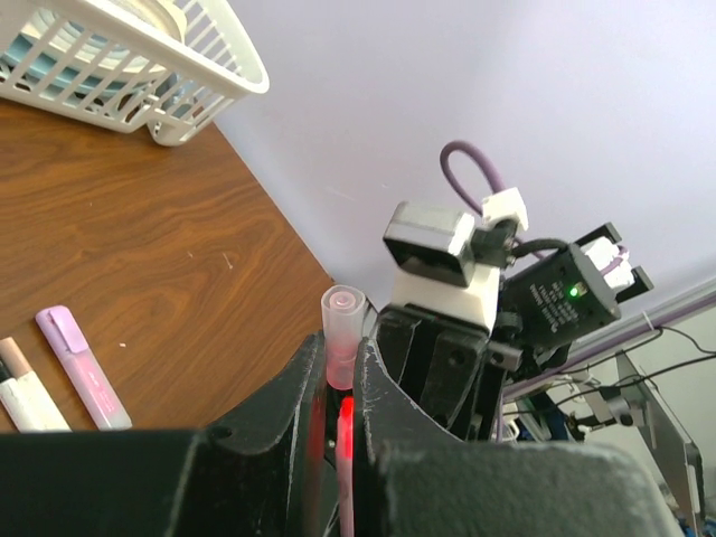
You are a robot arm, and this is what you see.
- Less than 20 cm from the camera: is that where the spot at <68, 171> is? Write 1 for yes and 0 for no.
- 0
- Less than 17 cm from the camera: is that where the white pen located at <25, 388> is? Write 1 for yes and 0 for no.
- 0
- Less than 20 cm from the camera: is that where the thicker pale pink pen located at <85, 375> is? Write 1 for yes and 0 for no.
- 0
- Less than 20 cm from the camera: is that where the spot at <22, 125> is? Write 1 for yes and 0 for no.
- 0
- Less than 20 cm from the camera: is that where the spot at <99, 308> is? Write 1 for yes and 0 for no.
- 0
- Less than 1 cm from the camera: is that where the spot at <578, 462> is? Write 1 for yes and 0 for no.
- 0
